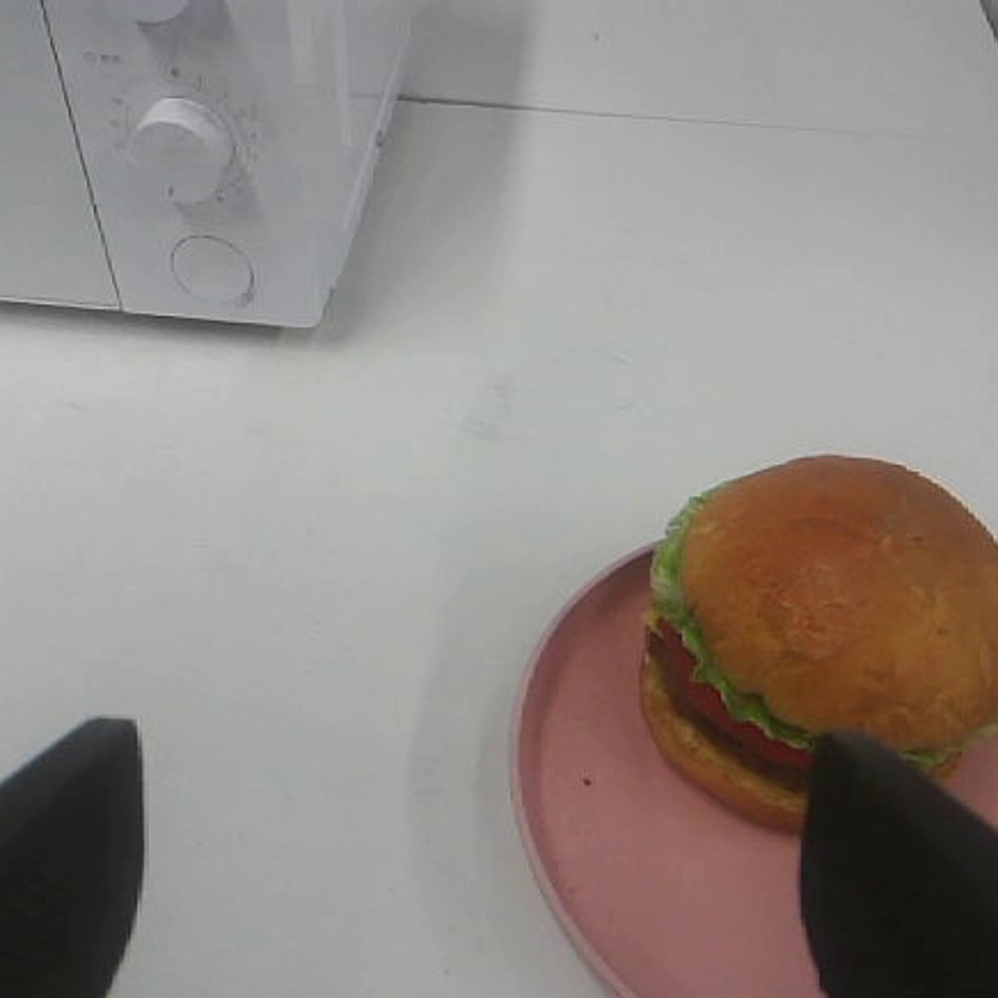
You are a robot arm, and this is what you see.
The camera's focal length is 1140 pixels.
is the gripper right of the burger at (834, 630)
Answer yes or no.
No
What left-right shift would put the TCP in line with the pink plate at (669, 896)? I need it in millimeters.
Right 60 mm
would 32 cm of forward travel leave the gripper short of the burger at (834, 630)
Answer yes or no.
No
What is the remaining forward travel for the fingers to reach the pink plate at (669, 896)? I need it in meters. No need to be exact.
About 0.19 m
